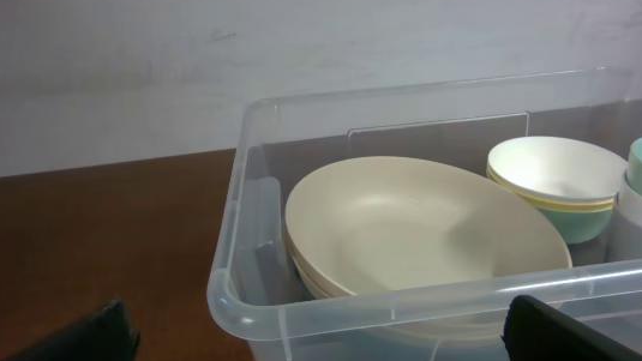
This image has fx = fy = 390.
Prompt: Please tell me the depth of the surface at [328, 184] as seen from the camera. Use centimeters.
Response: The camera is 33.9 centimeters from the surface at [328, 184].

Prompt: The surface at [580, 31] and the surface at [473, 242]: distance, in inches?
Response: Estimated: 19.3 inches.

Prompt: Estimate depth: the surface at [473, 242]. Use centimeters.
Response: Somewhere near 33.7 centimeters.

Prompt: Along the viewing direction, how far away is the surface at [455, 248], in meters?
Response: The camera is 0.334 meters from the surface at [455, 248].

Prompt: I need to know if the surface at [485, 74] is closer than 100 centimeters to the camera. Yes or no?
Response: Yes.

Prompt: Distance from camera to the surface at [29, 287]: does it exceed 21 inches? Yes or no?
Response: No.

